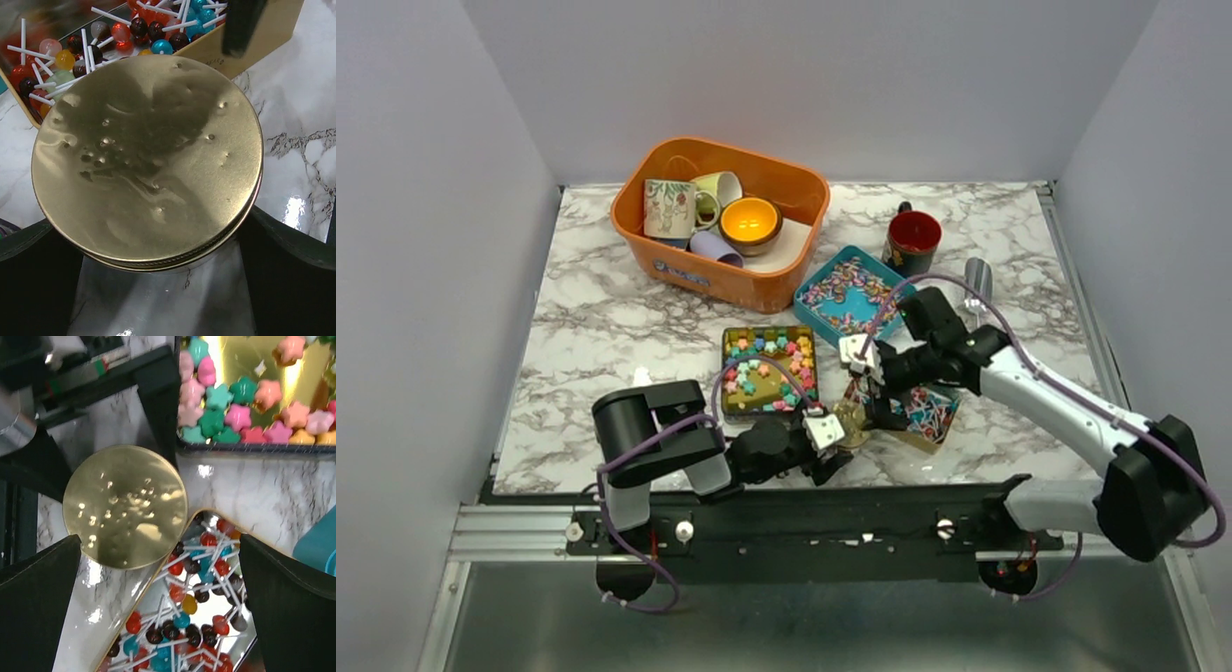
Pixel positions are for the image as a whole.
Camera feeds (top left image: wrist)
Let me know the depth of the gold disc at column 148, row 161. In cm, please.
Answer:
9.4
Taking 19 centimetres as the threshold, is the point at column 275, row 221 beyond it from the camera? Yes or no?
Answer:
no
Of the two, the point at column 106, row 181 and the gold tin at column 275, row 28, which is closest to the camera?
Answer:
point at column 106, row 181
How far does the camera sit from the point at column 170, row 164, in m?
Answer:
0.093
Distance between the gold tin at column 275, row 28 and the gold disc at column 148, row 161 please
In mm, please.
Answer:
145
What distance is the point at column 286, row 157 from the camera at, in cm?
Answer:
16.2
